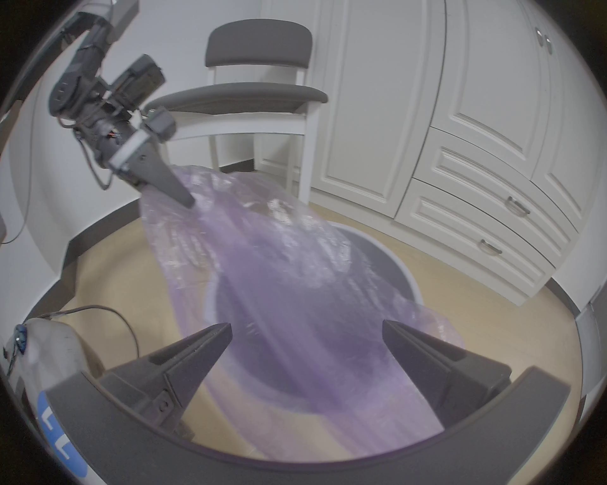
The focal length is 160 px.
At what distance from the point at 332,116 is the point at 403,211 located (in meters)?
0.454

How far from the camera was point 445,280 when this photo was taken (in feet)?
1.591

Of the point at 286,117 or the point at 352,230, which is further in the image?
the point at 286,117

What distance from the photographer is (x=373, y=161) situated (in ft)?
1.761

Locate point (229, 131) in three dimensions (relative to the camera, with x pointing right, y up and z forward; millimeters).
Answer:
(-146, 220, 266)

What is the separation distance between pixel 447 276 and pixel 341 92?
2.601 ft

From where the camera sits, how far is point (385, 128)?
1.476 ft

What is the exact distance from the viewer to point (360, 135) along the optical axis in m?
0.512

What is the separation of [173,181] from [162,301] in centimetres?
40.4

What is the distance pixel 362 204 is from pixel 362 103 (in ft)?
1.269

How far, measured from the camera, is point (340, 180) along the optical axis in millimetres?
659

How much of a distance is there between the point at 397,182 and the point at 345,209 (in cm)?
26.0

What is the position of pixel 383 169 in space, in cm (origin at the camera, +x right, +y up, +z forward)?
(29.3, 26.6, 53.0)

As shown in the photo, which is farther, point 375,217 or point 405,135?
point 375,217

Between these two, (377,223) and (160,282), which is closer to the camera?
(160,282)

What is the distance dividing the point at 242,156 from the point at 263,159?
0.292m

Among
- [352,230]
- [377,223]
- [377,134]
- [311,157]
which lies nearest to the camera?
[352,230]

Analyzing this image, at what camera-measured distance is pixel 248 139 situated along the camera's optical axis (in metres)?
0.979

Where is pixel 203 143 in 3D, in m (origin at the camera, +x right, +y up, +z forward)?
(-0.559, 0.559, 0.745)

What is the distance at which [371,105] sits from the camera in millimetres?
430

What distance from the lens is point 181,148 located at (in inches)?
26.04

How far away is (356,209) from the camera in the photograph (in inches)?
27.35

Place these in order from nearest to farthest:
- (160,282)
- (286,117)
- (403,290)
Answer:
(403,290) → (286,117) → (160,282)
